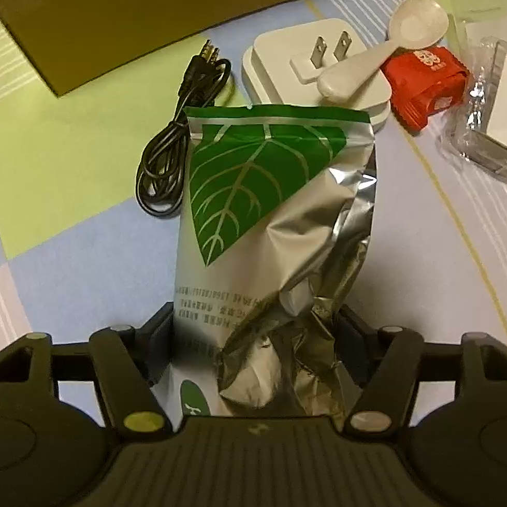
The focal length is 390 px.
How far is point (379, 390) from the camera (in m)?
0.071
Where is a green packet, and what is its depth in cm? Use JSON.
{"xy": [275, 228], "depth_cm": 11.2}
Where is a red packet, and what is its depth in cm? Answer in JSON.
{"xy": [427, 81], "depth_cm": 18.4}
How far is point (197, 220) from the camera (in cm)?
12.0
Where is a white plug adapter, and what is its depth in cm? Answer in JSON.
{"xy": [280, 71], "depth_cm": 16.8}
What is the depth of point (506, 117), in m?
0.170
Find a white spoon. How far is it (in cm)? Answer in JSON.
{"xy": [419, 22], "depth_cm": 21.1}
